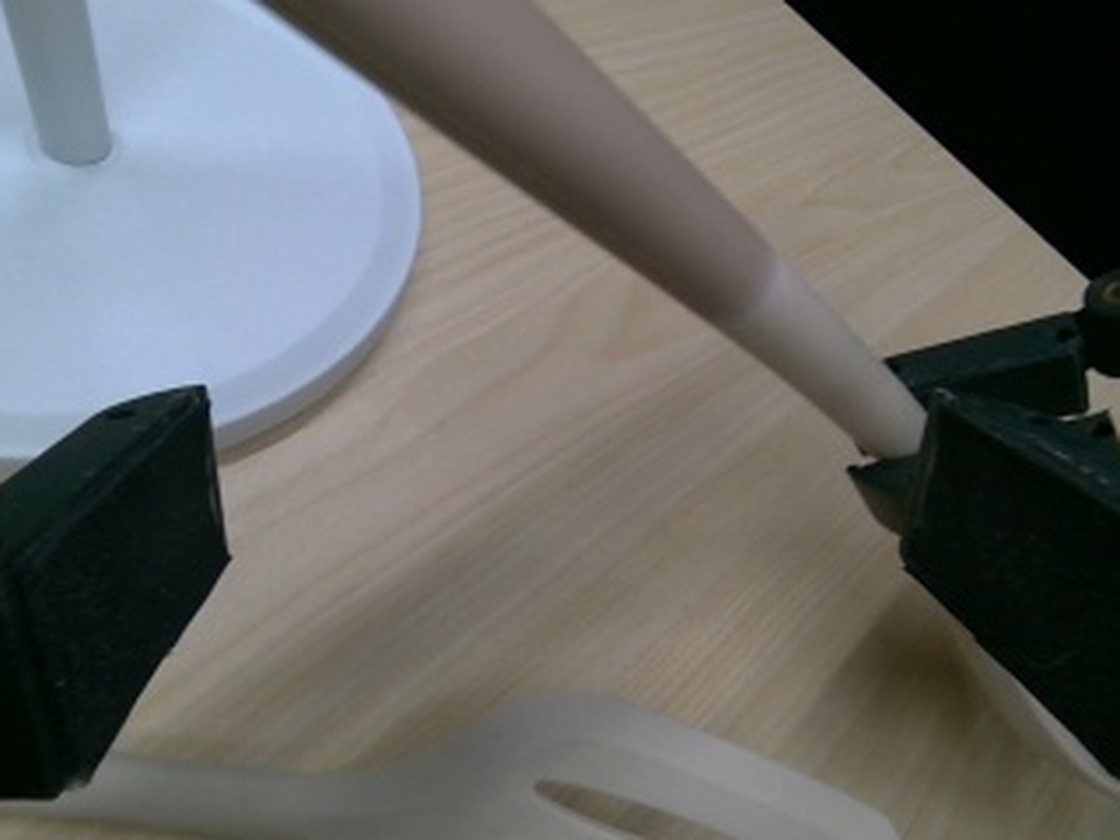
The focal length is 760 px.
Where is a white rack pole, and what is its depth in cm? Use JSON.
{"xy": [50, 68], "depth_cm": 19.8}
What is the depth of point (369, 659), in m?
0.187
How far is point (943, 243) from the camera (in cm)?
38.0
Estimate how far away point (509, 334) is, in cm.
25.7
